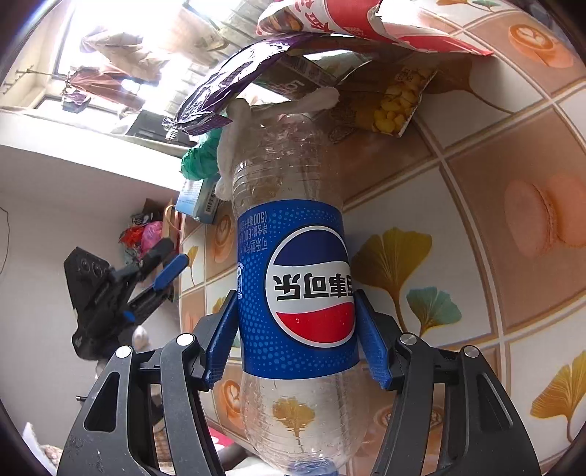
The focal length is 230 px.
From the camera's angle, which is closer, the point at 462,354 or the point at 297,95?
the point at 462,354

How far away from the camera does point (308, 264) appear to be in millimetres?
94

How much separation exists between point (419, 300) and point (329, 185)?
0.075 m

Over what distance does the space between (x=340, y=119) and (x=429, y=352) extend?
0.537 ft

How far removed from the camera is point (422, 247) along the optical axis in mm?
104

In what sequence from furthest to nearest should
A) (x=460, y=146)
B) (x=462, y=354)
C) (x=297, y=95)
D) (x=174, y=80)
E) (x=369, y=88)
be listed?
(x=174, y=80) > (x=297, y=95) > (x=369, y=88) > (x=460, y=146) > (x=462, y=354)

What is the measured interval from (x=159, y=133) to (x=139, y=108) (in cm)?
35.0

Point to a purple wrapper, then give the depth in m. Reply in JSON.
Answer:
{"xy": [234, 84], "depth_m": 0.097}

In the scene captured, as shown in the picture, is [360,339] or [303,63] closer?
[360,339]

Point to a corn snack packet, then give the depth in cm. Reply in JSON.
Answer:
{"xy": [392, 106], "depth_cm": 11.5}

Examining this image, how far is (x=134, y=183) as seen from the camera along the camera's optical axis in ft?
3.370

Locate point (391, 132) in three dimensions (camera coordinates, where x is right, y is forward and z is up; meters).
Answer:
(0.055, 0.117, 0.066)

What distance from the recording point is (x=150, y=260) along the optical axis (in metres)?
0.172

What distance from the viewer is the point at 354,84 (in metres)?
0.145

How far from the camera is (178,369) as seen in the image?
0.058 m

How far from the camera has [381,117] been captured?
0.394 ft

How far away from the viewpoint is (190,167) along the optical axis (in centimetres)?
23.5

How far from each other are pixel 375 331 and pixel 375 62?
0.648ft

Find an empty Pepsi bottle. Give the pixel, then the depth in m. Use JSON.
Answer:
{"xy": [296, 278], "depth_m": 0.092}

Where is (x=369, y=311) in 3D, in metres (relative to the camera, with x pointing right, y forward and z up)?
(0.031, 0.095, -0.032)
